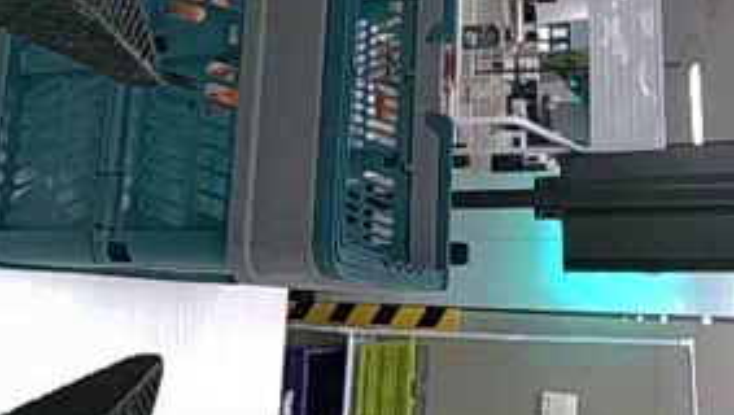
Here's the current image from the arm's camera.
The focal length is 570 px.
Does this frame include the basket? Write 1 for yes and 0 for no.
1
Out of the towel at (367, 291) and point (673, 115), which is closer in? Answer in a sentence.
The camera can't see the towel from here.
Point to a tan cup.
I can't answer that: there isn't a tan cup in the photo.
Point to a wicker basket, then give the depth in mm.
I'd need a view that shows the wicker basket, and this one doesn't.
